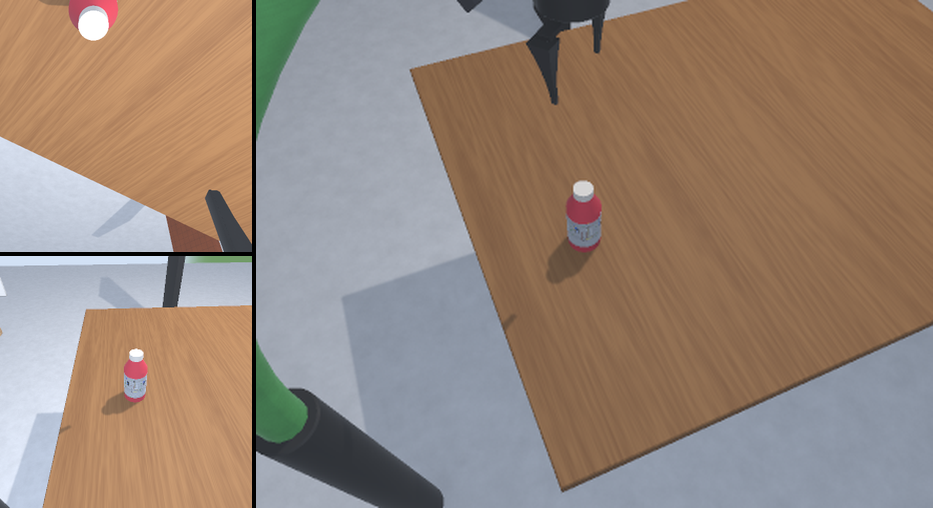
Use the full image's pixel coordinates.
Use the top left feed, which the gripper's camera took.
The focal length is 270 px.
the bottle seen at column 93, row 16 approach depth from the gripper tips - 19.3cm
